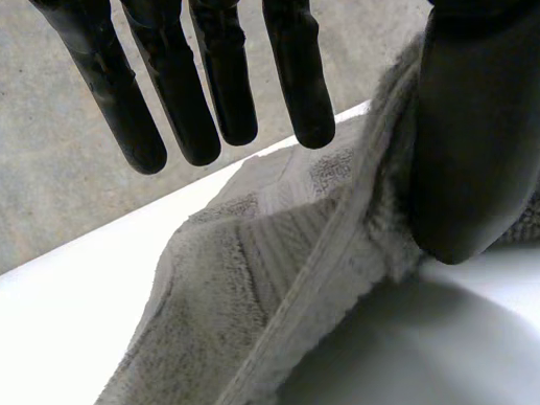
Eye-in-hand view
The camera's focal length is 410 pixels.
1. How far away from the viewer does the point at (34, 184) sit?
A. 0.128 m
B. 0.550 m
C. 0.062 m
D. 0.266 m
B.
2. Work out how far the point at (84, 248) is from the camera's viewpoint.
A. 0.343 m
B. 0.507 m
B.
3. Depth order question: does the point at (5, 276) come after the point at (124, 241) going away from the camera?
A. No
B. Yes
B.
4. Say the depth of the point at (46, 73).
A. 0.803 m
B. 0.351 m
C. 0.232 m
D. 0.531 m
D.
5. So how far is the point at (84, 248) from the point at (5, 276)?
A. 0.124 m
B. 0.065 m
A.
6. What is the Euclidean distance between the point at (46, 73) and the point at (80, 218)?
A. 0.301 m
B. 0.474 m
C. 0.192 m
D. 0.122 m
C.
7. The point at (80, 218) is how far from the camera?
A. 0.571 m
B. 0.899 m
A.
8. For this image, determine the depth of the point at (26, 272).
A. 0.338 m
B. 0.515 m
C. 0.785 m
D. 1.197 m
B.
